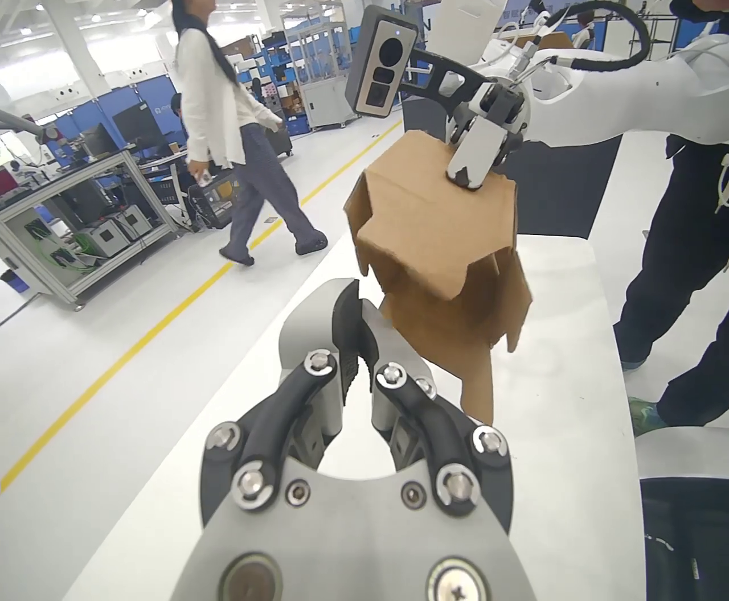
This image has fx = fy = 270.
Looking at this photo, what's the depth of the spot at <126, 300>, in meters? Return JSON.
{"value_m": 2.14}
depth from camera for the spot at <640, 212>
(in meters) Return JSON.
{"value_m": 1.64}
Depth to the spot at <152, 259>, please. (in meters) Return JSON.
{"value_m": 2.60}
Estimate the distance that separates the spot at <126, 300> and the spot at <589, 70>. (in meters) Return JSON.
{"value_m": 2.83}
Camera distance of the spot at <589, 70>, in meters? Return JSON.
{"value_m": 0.18}
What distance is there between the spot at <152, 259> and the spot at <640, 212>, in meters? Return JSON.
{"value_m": 3.98}
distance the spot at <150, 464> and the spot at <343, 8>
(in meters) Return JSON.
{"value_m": 7.52}
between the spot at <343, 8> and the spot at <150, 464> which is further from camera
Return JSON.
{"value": "spot at <343, 8>"}
